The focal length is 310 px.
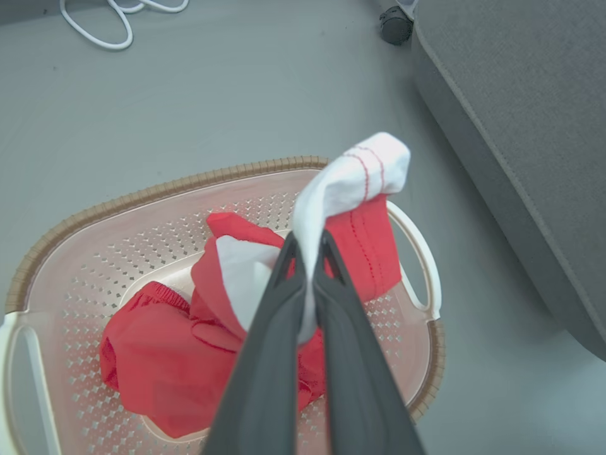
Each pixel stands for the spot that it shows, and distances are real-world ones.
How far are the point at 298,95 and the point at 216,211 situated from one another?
28.4cm

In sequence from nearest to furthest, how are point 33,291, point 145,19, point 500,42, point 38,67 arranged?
point 33,291, point 500,42, point 38,67, point 145,19

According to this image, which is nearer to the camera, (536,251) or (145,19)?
(536,251)

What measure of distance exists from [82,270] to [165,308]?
0.075 m

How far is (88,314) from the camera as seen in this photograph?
27.8 cm

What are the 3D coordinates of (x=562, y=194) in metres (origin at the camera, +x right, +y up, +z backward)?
(0.276, 0.034, -0.306)

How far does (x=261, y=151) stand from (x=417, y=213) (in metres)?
0.252

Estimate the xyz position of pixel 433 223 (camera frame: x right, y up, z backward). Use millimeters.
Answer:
(200, 6, -462)

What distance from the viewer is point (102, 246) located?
258 mm

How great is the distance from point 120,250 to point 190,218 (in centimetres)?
6.5

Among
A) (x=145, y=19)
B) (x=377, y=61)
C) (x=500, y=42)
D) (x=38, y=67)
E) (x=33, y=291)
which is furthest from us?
(x=377, y=61)

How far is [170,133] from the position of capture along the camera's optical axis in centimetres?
43.2

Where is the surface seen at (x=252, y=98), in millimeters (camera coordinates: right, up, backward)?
(-77, 200, -473)

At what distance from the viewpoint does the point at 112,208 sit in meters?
0.232

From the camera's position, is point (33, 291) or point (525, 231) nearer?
point (33, 291)

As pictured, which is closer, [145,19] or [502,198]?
[502,198]

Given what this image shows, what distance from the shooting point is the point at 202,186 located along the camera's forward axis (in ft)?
0.851

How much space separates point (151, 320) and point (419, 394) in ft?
0.751

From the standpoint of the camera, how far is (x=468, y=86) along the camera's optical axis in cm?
36.7

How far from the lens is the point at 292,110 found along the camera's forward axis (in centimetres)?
48.0

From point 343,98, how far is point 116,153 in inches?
13.75

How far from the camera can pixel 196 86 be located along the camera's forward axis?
1.516 ft

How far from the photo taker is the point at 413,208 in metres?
0.464
